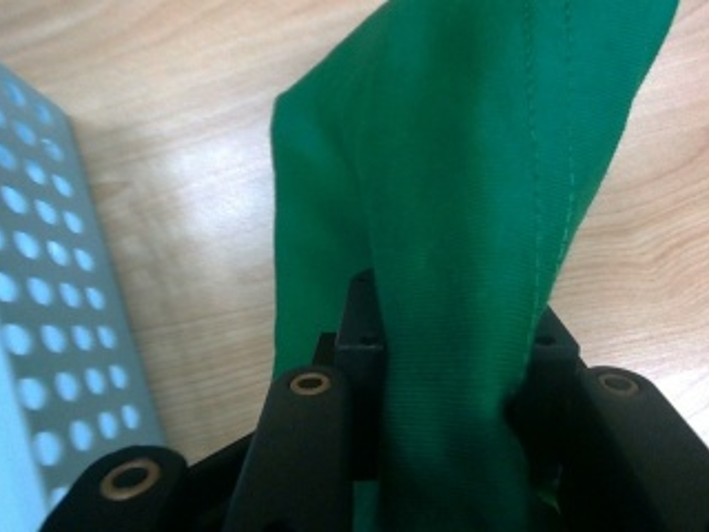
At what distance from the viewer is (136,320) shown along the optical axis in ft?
0.67

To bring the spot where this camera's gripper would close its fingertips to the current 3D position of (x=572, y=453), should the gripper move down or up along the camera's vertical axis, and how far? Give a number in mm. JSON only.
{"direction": "down", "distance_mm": 18}

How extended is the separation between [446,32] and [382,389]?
5.3cm

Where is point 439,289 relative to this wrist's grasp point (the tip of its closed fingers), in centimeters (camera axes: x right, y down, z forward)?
(-0.5, -0.4, -4.5)

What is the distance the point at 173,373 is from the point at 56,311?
0.06 metres

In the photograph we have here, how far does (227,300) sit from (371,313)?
0.13 meters

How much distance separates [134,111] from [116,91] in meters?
0.01

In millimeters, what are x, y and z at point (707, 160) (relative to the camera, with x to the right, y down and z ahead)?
(155, -46, 199)

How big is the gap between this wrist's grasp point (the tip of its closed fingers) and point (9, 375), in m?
0.10

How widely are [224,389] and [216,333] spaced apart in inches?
0.90

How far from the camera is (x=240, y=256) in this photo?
0.672ft

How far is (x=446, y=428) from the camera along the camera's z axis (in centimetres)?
7.0

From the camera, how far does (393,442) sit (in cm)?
7.4

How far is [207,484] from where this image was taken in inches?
2.62

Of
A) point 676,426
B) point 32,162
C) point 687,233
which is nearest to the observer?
point 676,426

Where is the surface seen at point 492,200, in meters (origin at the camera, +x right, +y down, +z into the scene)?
(0.018, -0.009, 0.062)

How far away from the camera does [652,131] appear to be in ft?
0.66

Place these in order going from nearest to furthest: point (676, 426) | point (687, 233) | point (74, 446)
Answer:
point (676, 426) → point (74, 446) → point (687, 233)

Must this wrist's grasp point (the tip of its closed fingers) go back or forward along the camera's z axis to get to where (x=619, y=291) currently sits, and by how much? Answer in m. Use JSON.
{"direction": "forward", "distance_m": 0.083}

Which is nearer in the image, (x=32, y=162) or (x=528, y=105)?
(x=528, y=105)

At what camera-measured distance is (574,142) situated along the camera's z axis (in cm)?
6.1

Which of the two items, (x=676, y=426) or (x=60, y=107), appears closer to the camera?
(x=676, y=426)

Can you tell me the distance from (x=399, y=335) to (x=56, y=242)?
0.477ft

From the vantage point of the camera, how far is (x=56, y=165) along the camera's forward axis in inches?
7.38

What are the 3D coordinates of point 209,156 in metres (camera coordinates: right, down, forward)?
(-0.062, -0.047, 0.210)

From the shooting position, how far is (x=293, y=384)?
0.07 m

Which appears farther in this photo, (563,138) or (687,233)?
(687,233)
